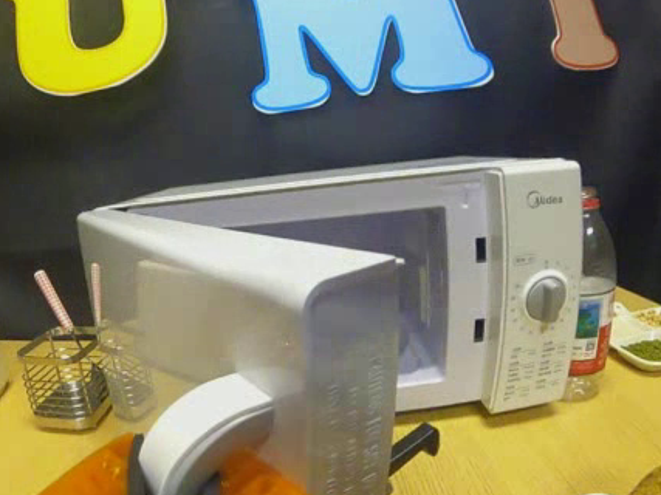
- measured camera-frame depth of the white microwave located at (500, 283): 39 cm.
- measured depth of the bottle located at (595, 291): 41 cm.
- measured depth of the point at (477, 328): 41 cm.
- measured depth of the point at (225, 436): 11 cm.
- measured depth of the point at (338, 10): 65 cm.
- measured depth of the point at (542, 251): 38 cm.
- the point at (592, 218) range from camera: 41 cm.
